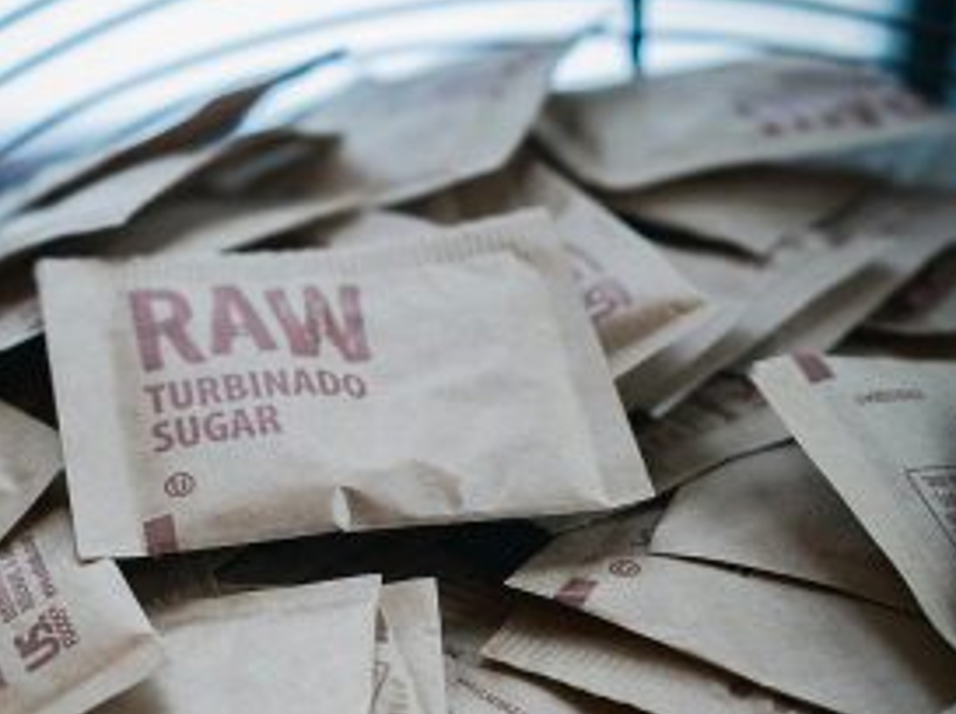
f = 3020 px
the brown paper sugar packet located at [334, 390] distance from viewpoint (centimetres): 37.7
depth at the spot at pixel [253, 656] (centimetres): 35.0
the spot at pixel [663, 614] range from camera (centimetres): 36.2
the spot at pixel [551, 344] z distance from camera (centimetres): 38.2
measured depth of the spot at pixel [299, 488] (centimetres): 36.5
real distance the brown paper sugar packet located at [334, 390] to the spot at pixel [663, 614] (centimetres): 5.0
